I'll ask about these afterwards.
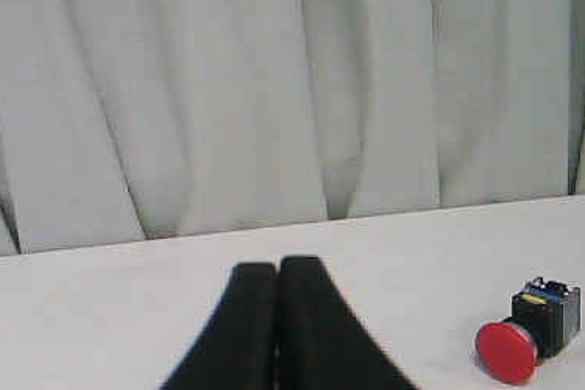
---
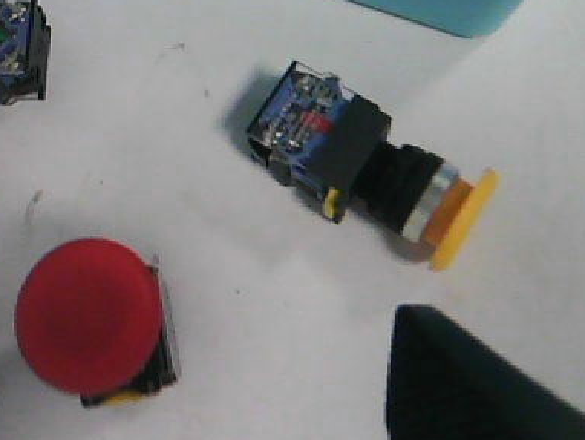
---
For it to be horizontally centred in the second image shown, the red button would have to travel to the right.
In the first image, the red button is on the right.
